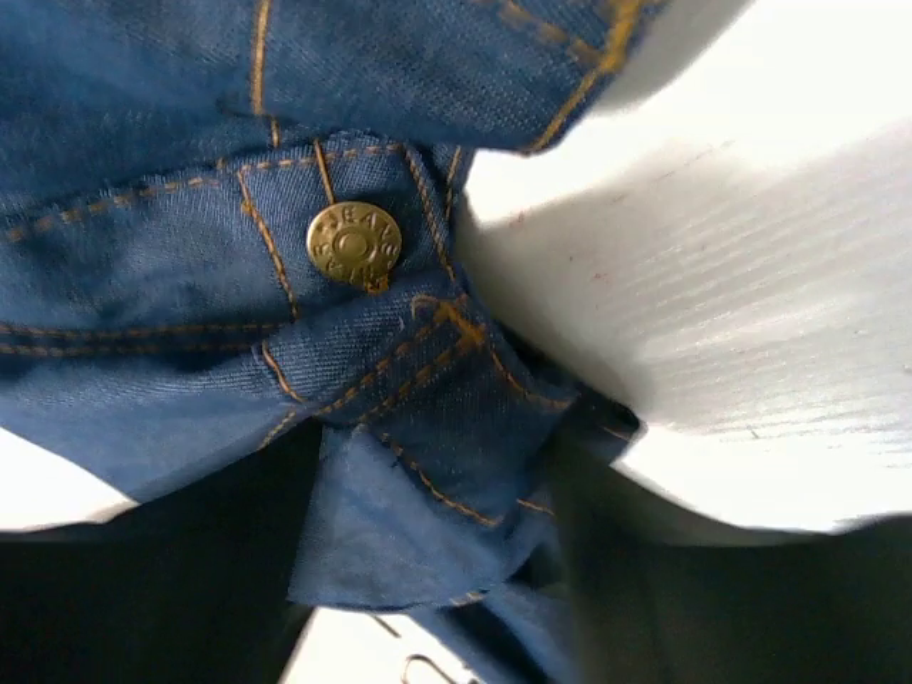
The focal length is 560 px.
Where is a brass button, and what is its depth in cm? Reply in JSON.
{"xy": [352, 244], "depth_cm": 12.0}
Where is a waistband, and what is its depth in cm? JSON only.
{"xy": [214, 254], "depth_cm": 12.6}
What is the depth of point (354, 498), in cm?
13.4
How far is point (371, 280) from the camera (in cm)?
12.5
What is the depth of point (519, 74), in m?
0.084
